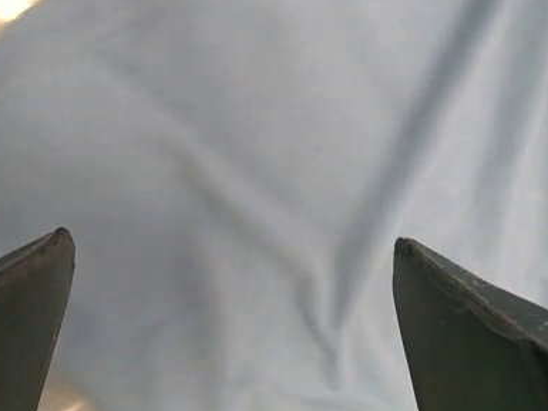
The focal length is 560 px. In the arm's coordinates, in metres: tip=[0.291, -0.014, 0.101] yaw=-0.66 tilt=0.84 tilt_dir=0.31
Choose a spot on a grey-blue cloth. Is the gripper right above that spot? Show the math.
Grey-blue cloth: at (436, 41)
Going straight down, the gripper lands at: (119, 181)
Error right in the image ~ 0.174 m
Error up in the image ~ 0.058 m
Image right, in the arm's axes = (cos(yaw), sin(yaw)) = (cos(-0.66), sin(-0.66)) = (0.790, -0.613)
Image up, in the arm's axes = (-sin(yaw), cos(yaw)) = (0.613, 0.790)
Move = error right * image right + error up * image up = 0.174 * (0.790, -0.613) + 0.058 * (0.613, 0.790) = (0.173, -0.061) m
New position = tip + move = (0.291, -0.014) + (0.173, -0.061) = (0.464, -0.075) m
Distance to move = sqrt(0.173**2 + (-0.061)**2) = 0.183 m
Lined up (within 0.02 m)? 0.183 >= 0.02, so no
